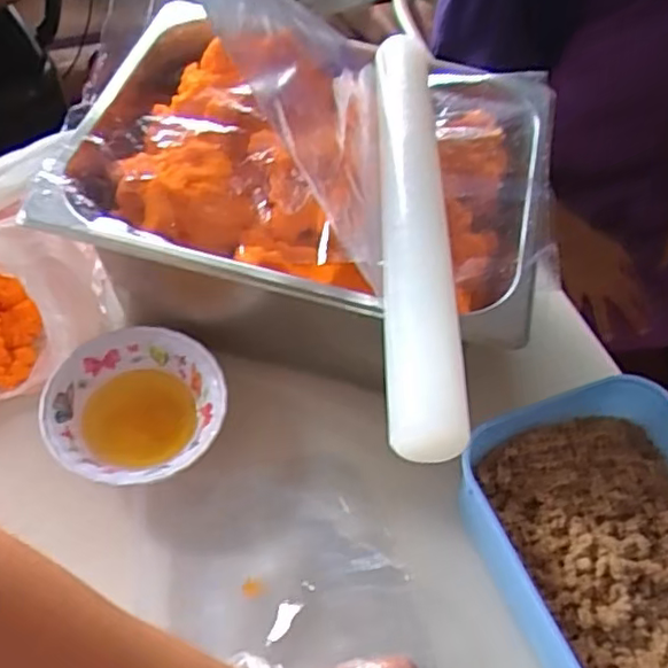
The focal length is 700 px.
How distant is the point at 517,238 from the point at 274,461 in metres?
0.227

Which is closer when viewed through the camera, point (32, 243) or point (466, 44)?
point (32, 243)

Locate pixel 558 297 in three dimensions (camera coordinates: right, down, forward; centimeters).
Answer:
(13.8, -2.2, 42.9)

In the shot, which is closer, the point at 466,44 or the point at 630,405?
the point at 630,405

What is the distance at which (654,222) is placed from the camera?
0.949 m

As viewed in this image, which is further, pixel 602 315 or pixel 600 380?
pixel 602 315

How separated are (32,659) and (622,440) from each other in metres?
0.386

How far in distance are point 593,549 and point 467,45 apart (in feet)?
1.902

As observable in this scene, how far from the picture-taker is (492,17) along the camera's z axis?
76.4 centimetres

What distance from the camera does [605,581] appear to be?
0.430m

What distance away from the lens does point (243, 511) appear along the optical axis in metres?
0.468

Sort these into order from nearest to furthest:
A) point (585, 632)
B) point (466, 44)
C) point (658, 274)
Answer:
point (585, 632)
point (466, 44)
point (658, 274)

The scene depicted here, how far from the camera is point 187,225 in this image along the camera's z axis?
0.468 metres

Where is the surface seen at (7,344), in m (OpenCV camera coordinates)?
(-0.246, 0.008, 0.525)

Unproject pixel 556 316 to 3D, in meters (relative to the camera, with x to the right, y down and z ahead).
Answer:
(0.139, -0.011, 0.437)

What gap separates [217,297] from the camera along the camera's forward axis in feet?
1.671

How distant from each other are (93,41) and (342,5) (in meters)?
0.461

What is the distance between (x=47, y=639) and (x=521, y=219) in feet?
1.194

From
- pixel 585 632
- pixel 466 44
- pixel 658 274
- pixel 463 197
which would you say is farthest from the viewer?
pixel 658 274

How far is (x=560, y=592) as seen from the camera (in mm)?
421

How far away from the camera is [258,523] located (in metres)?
0.466

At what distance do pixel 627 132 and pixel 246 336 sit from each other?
55.0cm

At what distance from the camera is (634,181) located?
2.913ft
